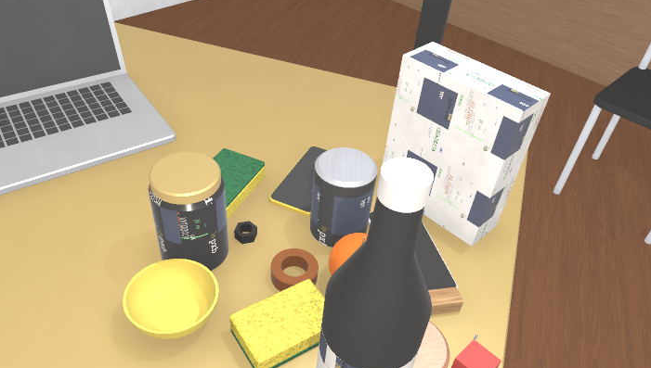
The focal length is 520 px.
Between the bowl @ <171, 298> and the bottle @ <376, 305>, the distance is 32cm.
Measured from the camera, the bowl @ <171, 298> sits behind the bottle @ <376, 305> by 24cm.
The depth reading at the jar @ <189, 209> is 54cm.
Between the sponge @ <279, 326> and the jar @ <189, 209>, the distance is 15cm.
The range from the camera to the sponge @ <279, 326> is 53cm.
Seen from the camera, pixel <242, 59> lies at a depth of 103cm.
